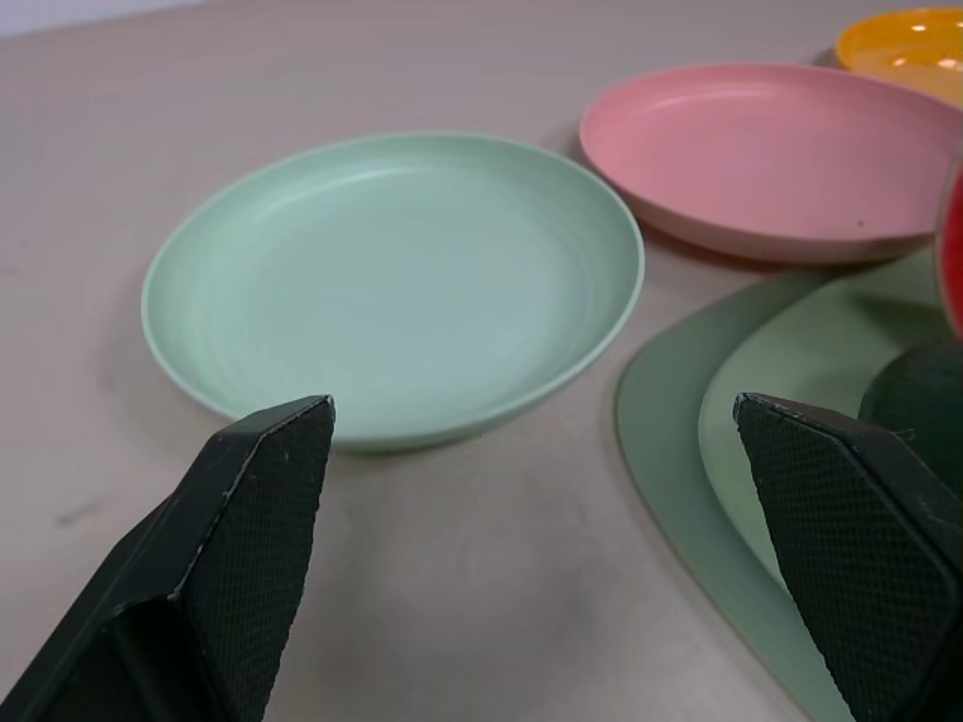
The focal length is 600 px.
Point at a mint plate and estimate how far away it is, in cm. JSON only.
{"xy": [394, 288], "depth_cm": 24.9}
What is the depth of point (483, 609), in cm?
15.4
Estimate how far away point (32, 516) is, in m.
0.179
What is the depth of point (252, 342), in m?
0.226
